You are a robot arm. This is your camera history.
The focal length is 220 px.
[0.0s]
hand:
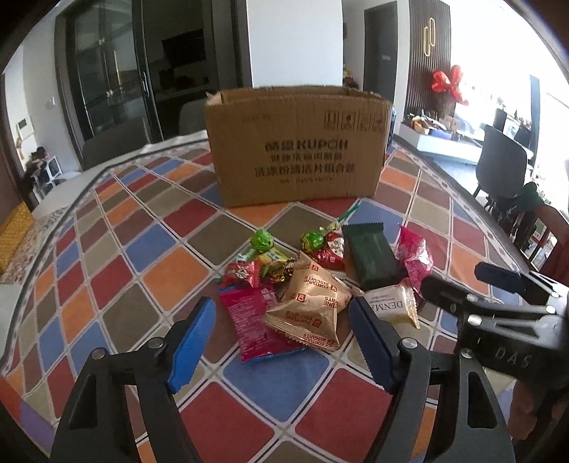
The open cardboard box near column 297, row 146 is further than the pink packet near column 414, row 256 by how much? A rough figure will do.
7 cm

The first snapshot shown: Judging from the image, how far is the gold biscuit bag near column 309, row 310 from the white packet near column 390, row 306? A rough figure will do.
7 cm

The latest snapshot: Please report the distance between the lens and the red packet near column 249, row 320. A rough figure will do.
17 cm

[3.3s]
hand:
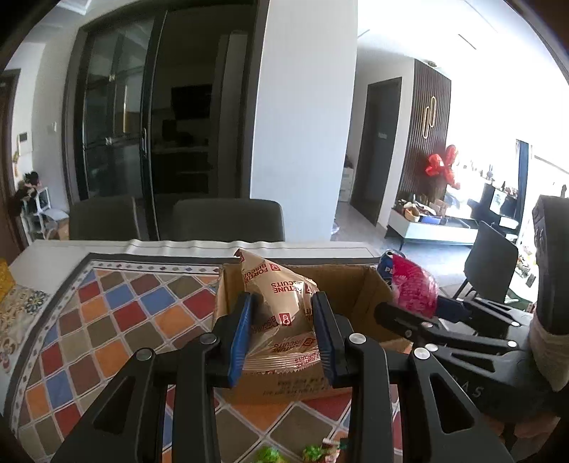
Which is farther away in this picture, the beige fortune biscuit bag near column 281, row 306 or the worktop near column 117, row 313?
the worktop

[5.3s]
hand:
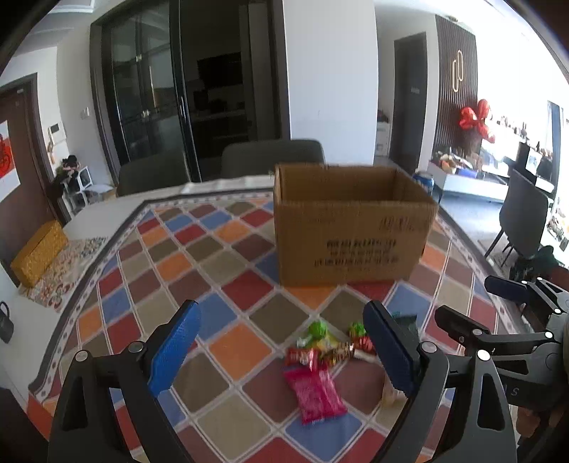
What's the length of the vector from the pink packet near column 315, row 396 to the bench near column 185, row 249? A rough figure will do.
37 cm

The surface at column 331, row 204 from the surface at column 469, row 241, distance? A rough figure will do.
44 cm

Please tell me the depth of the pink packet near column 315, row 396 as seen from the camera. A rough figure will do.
20 cm

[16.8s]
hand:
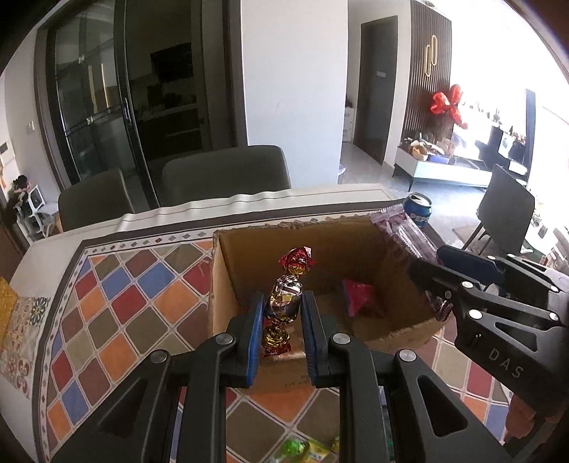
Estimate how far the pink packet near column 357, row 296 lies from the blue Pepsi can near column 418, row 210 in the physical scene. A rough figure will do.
21 cm

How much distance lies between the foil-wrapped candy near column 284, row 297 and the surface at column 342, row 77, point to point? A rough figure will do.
135 cm

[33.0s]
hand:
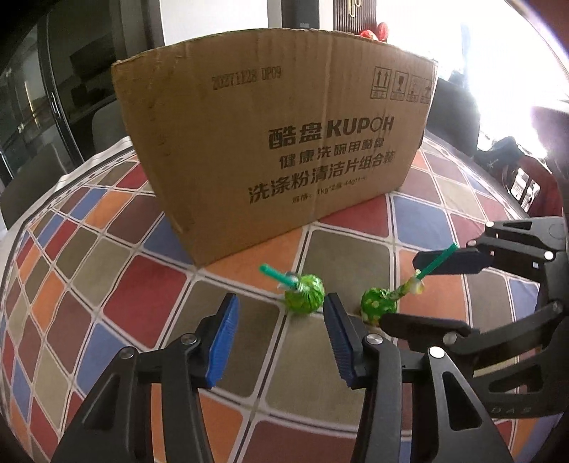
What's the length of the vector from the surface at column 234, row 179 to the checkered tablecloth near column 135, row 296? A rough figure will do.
13 cm

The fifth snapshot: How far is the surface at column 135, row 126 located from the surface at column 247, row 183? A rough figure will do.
7 cm

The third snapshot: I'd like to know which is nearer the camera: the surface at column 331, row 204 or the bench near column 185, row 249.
the surface at column 331, row 204

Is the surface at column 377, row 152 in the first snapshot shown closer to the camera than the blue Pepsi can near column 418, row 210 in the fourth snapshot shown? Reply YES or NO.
YES

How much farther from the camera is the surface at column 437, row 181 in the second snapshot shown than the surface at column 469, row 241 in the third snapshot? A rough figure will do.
171 cm

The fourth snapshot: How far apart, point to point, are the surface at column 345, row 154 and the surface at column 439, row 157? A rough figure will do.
133 cm

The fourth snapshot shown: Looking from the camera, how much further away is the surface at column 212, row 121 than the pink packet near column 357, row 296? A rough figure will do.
95 cm

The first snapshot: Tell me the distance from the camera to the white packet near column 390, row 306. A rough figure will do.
16 cm

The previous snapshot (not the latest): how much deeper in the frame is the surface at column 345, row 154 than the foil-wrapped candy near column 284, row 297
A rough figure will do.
267 cm

